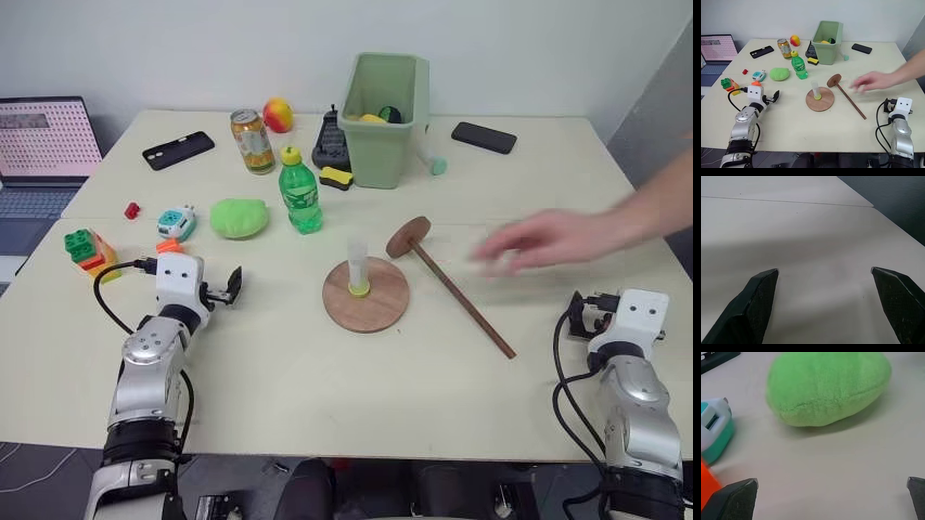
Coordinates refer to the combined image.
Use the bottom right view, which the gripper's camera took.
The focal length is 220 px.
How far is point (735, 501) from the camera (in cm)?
7.6
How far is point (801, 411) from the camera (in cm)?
16.3
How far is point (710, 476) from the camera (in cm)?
14.4
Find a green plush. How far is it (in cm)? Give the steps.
Position in the image: (829, 378)
Endpoints: (766, 394), (890, 366)
Span in pixels = √((890 - 766)² + (394 - 366)²) = 127 px
Actual span ≈ 10.1 cm
Depth = focal length × actual span / span in pixels = 220 × 10.1 / 127 = 17.5 cm
